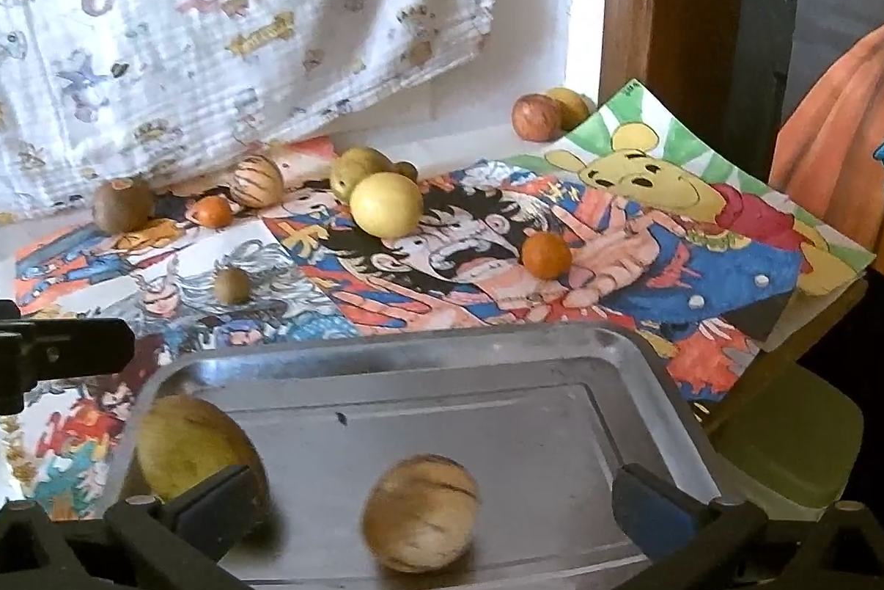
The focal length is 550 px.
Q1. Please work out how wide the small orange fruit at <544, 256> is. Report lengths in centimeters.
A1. 3.8

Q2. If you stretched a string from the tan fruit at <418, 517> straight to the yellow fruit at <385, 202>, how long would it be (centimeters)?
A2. 29.5

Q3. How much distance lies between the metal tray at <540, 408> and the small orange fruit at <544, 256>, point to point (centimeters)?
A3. 14.1

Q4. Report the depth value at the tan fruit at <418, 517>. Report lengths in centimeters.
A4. 19.8

